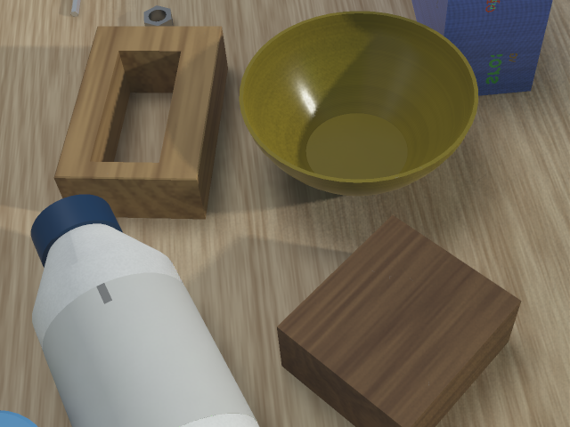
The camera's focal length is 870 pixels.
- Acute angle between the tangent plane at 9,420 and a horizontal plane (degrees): 0
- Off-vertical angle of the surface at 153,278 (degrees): 52
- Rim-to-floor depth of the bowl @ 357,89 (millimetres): 35
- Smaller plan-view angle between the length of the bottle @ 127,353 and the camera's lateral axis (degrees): 63
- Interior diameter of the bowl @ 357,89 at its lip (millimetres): 87
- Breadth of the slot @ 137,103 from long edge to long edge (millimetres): 27
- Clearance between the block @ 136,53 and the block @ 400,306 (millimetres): 67
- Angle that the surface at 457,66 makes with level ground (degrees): 73
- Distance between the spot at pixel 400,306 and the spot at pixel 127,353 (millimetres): 89
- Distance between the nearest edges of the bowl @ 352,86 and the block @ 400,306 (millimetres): 10
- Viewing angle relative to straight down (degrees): 37
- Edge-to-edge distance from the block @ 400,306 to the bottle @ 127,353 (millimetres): 20
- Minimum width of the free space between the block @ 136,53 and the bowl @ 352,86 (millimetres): 18
